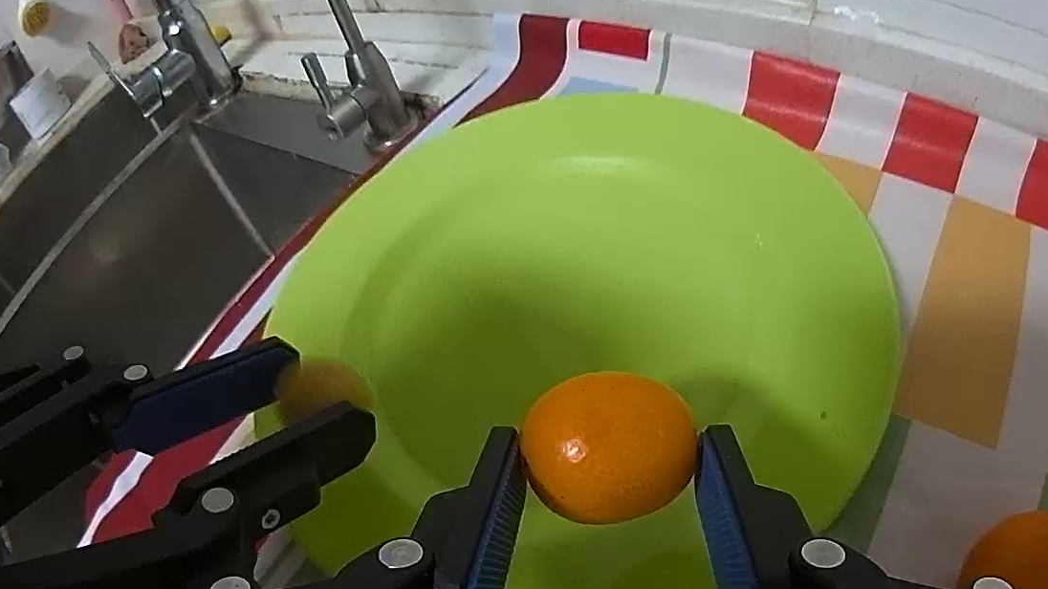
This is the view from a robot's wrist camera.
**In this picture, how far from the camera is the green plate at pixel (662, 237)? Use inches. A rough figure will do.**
8in.

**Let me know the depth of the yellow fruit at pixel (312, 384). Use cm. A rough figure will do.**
Maybe 14cm.

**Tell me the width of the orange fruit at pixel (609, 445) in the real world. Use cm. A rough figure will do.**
3cm wide.

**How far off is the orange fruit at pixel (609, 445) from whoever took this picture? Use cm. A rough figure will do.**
About 10cm.

